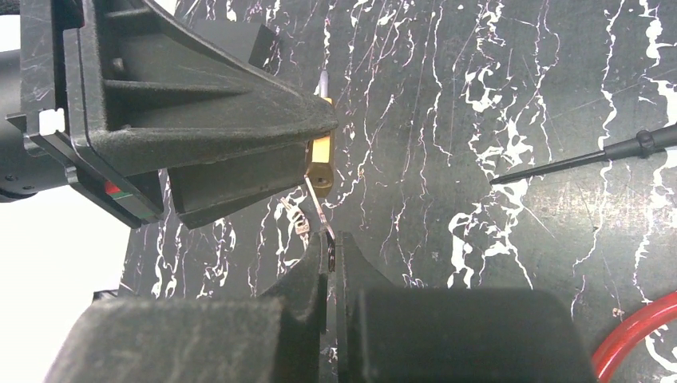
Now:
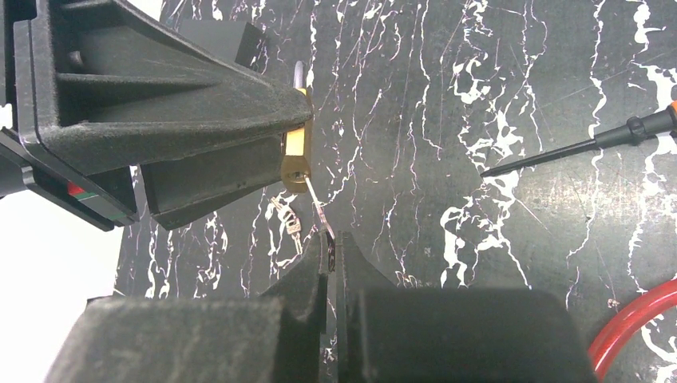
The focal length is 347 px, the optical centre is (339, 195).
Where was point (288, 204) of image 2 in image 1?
[297, 205]
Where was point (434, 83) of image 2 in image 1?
[446, 90]
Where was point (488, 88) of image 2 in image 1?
[499, 97]
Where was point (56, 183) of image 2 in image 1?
[95, 182]
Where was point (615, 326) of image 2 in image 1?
[620, 335]
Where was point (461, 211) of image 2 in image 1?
[469, 217]
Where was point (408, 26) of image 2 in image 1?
[421, 33]
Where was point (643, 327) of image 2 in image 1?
[647, 337]
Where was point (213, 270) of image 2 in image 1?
[220, 268]
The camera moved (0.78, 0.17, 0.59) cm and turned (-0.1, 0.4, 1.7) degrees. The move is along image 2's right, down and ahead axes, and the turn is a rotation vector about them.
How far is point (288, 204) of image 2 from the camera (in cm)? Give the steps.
Match in image 1: (297, 205)
Lens distortion: small
With the camera's turn undone = (297, 205) rotated by (0.1, -0.4, -1.7) degrees = (295, 206)
Disparity in x = 295 - 288 = 7 px, too small to triangulate
Depth ≈ 40.5 cm
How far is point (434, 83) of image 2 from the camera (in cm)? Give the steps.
Match in image 1: (446, 90)
Lens distortion: small
With the camera's turn undone = (446, 90) rotated by (0.1, -0.4, -1.7) degrees = (440, 86)
Disparity in x = 440 - 434 = 6 px, too small to triangulate
Depth ≈ 32.2 cm
